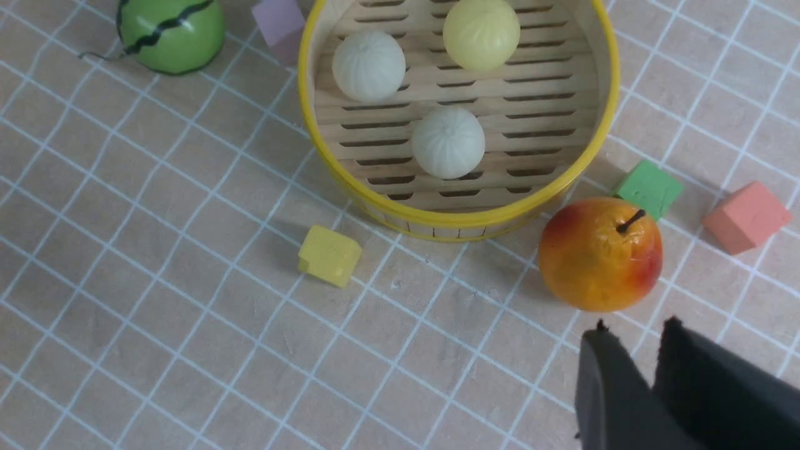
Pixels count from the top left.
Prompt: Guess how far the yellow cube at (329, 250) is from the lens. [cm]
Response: The yellow cube at (329, 250) sits about 40cm away.

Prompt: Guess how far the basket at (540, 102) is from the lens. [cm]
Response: The basket at (540, 102) sits about 42cm away.

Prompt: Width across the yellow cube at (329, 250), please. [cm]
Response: roughly 4cm

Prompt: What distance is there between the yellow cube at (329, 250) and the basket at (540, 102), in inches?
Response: About 7in apart.

